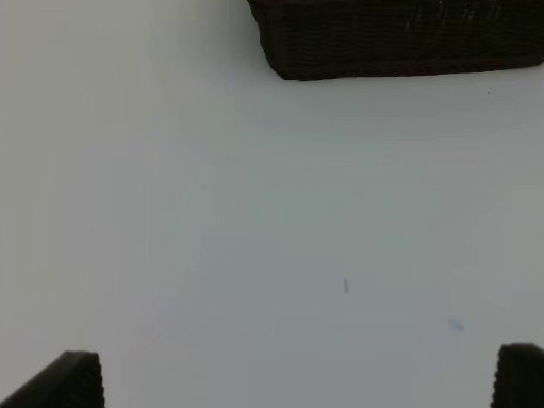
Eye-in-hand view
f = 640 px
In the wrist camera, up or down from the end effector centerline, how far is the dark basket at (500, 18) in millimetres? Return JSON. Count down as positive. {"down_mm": -21}
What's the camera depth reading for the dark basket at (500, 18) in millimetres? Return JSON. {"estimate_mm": 454}
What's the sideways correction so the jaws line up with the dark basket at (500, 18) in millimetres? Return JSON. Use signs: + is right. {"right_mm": 152}
